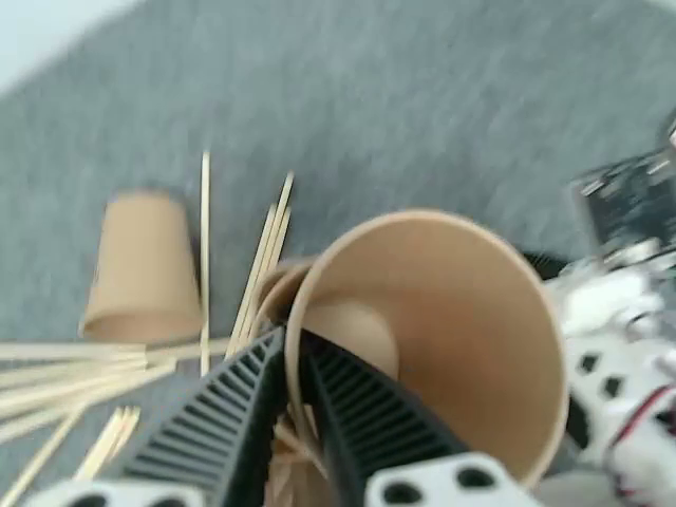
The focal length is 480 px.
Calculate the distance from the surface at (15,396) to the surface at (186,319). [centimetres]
roughly 10.9 cm

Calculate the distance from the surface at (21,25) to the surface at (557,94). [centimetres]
roughly 38.6 cm

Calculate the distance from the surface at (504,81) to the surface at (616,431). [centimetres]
roughly 27.6 cm

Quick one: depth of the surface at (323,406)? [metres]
roughly 0.097 m

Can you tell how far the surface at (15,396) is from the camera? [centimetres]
roughly 28.8 cm

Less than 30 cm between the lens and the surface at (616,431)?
yes

